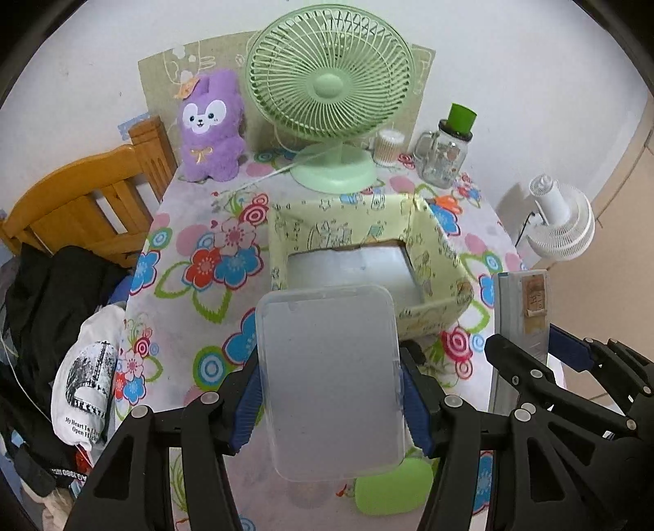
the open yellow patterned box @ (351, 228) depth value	12.5 inches
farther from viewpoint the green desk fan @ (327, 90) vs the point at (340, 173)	the point at (340, 173)
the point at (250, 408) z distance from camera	3.2 inches
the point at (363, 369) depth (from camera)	3.6 inches
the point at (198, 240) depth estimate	14.1 inches
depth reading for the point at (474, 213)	17.7 inches
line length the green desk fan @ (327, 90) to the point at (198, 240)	11.4 inches
